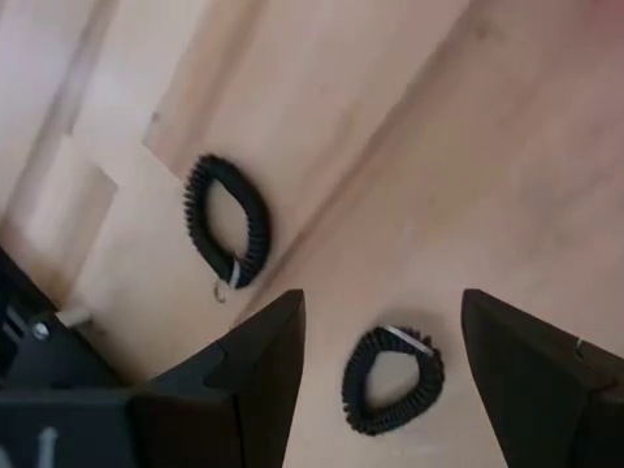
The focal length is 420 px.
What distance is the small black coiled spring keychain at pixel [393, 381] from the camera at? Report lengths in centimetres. 17.7 cm.
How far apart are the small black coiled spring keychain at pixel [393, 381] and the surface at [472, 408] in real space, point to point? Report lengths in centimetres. 3.4 cm.
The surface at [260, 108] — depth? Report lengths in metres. 0.180 m.
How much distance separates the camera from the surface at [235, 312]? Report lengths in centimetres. 20.9 cm.
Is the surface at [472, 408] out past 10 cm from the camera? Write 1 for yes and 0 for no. 1
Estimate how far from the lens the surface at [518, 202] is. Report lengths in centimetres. 14.3 cm.
